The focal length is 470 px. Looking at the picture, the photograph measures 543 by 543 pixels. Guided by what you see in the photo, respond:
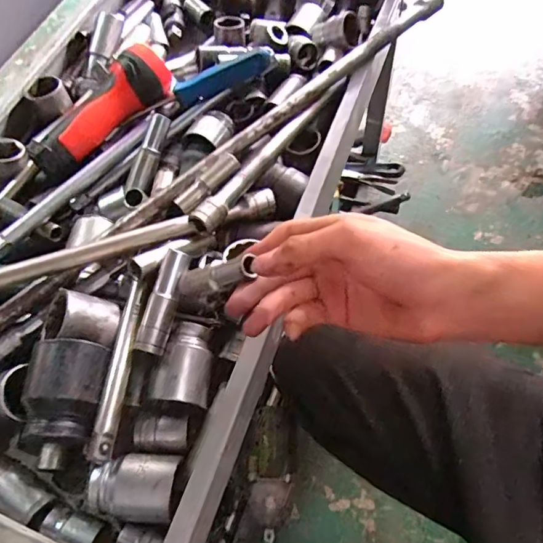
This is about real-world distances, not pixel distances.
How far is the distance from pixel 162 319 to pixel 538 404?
14.01 inches

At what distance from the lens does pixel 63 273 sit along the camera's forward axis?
37.2 cm

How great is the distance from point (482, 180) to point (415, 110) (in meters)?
0.243

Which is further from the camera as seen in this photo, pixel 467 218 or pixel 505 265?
pixel 467 218

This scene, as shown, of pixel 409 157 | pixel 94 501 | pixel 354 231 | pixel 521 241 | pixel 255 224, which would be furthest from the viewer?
pixel 409 157

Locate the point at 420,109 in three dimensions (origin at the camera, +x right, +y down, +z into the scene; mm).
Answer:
(353, -384, 1122)

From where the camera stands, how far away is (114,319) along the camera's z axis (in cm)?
35.5

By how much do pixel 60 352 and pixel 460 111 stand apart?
108.9 centimetres

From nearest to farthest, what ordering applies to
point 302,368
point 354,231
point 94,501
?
1. point 354,231
2. point 94,501
3. point 302,368

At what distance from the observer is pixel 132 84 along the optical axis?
0.459m

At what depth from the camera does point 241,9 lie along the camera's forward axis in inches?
23.16

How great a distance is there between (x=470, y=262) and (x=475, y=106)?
1020 millimetres

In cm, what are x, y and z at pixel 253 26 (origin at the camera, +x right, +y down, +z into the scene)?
(-2.2, -29.8, 57.5)

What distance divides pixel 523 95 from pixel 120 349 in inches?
46.42

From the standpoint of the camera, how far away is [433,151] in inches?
41.75

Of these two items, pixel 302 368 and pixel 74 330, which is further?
pixel 302 368

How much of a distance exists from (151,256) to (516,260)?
0.838 feet

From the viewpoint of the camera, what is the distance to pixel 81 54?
548 mm

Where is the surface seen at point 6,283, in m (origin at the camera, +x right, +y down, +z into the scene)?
(-0.196, 0.009, 0.349)

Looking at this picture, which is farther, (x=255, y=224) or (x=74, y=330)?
(x=255, y=224)

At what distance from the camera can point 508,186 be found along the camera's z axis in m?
1.000

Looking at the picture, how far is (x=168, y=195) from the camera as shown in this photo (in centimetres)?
39.7

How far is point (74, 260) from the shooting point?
1.205ft
